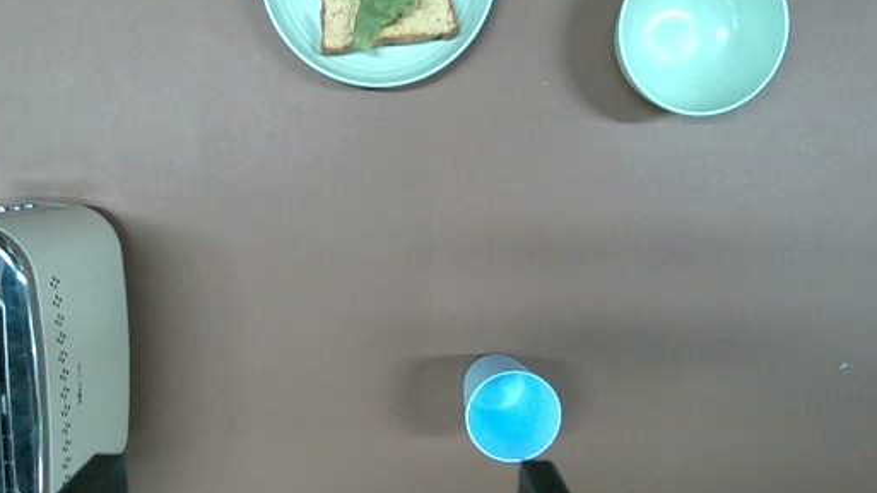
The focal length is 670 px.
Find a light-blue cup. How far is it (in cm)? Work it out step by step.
Location: (510, 408)
Endpoints: (465, 408), (561, 408)
Size in the image = 561 − 465 = 96 px
Actual size ≈ 8.1 cm
Distance from the camera = focal length × actual size / size in the image = 670 × 8.1 / 96 = 56.5 cm
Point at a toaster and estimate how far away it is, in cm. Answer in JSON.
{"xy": [5, 293], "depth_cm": 42.8}
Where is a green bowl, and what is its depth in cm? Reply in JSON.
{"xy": [705, 16], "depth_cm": 55.8}
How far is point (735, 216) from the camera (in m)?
0.592
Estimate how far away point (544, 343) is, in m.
0.609
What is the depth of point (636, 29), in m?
0.558
